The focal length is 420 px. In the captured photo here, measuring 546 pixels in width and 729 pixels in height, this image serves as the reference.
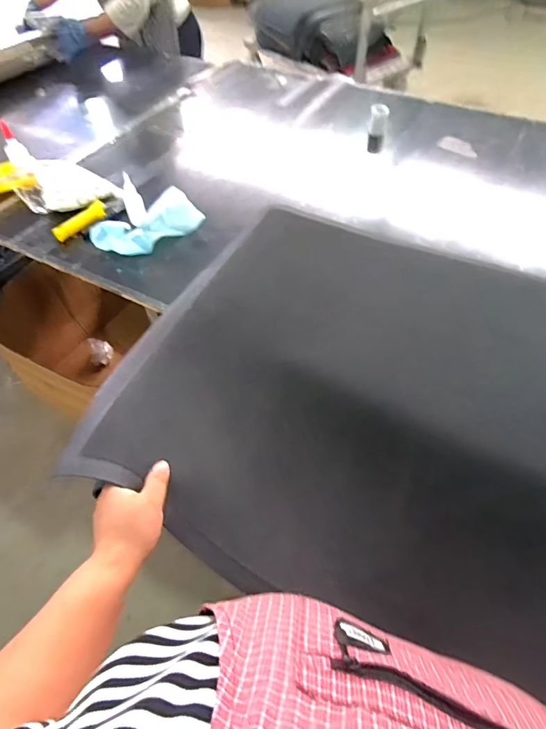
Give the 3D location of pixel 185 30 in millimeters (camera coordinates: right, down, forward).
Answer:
(-407, -1542, 1931)

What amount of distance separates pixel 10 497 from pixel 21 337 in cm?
64.7

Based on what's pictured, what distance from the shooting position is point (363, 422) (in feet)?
2.364

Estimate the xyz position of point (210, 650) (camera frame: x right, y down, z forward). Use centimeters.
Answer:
(-3.8, 17.2, 25.1)

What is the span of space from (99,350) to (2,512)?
71.1 cm

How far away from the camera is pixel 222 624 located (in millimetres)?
271

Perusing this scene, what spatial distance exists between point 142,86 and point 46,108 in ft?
1.421

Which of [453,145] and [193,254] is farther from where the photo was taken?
[453,145]

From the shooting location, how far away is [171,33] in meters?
1.866

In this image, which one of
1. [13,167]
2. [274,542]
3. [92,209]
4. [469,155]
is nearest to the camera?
[274,542]

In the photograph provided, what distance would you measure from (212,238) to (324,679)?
3.361 feet

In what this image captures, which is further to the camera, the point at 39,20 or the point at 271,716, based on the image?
the point at 39,20

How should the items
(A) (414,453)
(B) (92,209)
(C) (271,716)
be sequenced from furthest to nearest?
(B) (92,209) > (A) (414,453) > (C) (271,716)

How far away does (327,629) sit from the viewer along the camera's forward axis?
28.1 cm

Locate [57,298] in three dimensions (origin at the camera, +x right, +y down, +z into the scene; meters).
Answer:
(-0.926, -0.285, 1.790)

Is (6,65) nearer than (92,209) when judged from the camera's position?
No

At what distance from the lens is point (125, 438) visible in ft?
1.710

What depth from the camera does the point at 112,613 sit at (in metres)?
0.387

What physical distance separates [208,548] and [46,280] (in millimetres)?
1602

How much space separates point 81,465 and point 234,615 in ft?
0.866

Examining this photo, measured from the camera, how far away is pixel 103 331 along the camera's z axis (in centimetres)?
198.6

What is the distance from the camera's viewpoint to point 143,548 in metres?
0.422

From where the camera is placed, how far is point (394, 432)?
0.700 m
